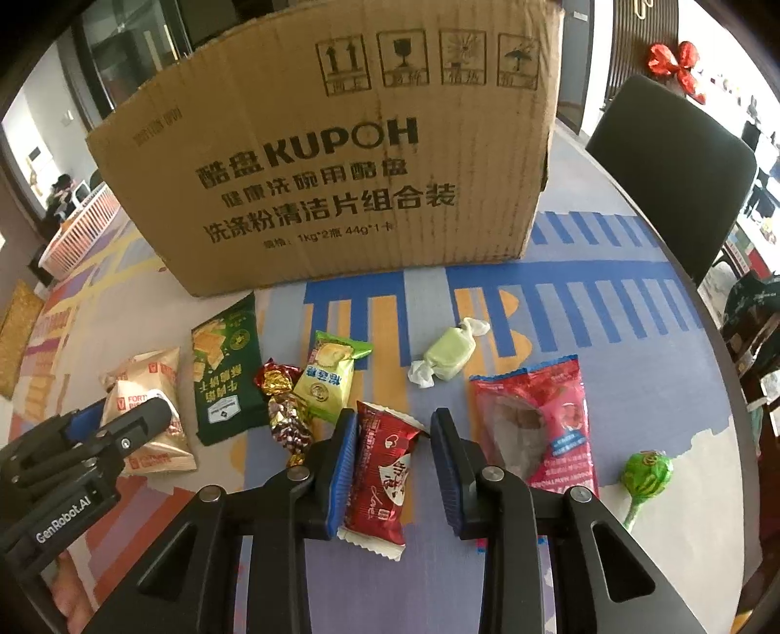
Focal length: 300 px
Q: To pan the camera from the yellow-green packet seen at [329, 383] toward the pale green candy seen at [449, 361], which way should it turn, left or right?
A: right
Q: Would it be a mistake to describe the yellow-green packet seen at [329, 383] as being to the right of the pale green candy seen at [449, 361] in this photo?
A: yes
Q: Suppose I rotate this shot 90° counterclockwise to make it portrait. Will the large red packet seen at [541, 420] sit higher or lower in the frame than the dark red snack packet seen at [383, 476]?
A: higher
